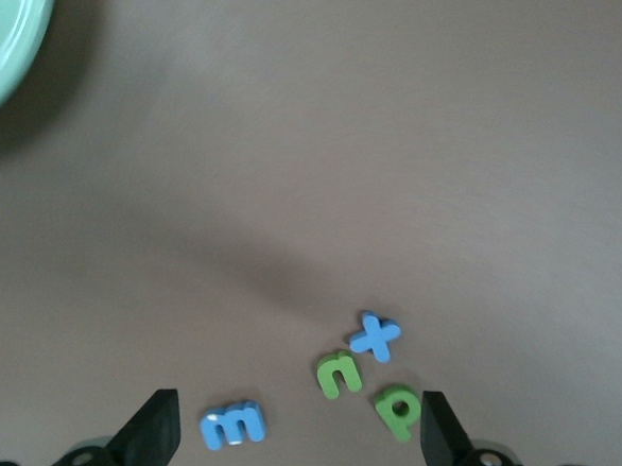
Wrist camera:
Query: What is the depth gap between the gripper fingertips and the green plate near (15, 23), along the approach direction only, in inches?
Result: 1.1 inches
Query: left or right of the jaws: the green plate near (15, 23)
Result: Left
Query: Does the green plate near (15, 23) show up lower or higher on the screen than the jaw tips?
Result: Higher
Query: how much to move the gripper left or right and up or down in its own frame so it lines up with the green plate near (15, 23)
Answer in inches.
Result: Left by 4.9 inches, up by 6.4 inches
